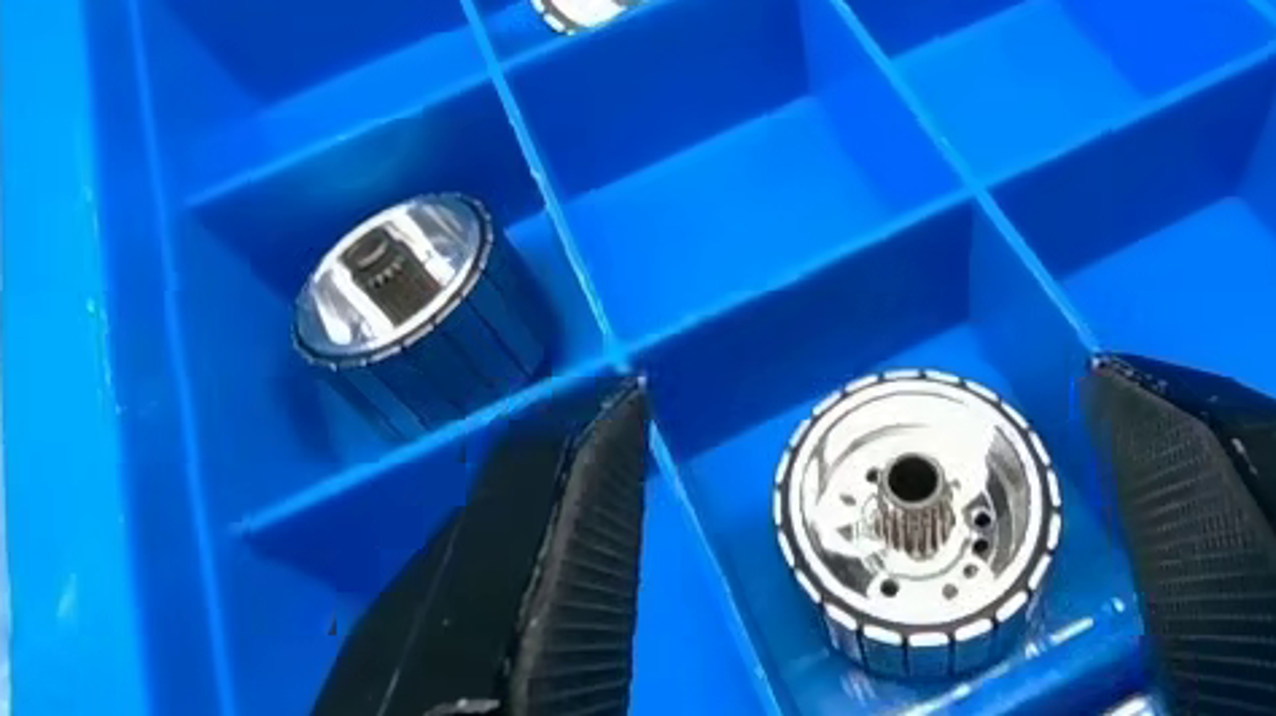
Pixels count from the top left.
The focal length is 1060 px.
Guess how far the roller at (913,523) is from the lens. Approximately 131mm.
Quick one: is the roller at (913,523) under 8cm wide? Yes.
